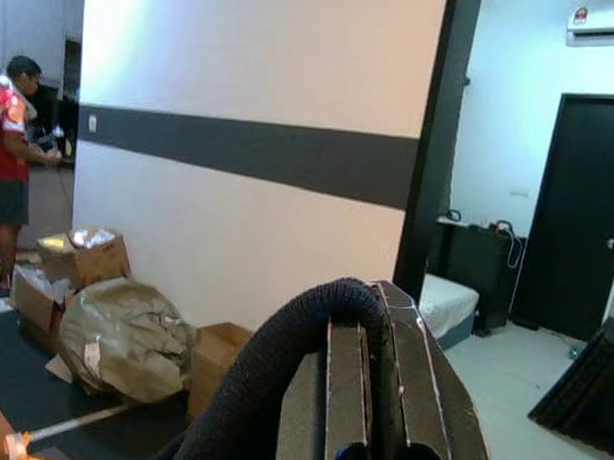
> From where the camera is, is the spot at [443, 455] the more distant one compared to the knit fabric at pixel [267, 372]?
No
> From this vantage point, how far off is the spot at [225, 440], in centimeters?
Approx. 8.4 cm
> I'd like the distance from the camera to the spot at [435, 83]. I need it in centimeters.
Approx. 114.9 cm
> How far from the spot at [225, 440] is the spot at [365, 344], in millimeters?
Approx. 31 mm
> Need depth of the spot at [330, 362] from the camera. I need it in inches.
Approx. 3.0 in
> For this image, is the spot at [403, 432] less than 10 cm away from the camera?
Yes
